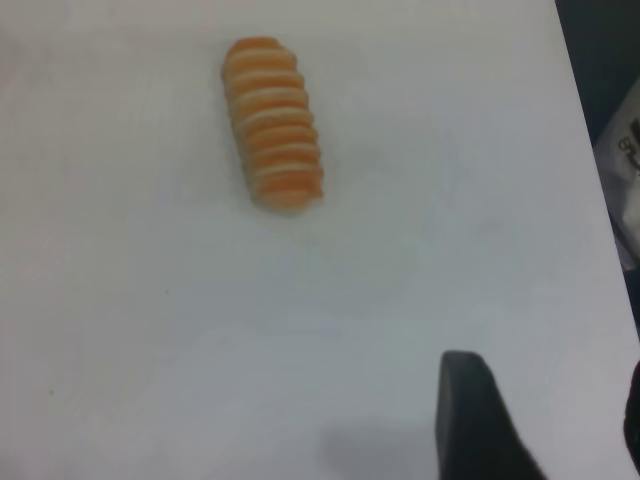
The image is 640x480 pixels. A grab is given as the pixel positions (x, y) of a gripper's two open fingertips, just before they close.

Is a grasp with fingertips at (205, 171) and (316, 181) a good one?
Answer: No

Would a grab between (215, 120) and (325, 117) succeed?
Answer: Yes

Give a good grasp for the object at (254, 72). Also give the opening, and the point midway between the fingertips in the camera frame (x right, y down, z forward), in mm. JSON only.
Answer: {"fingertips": [[221, 139], [324, 121]], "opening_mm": 85, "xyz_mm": [-34, -93, 492]}

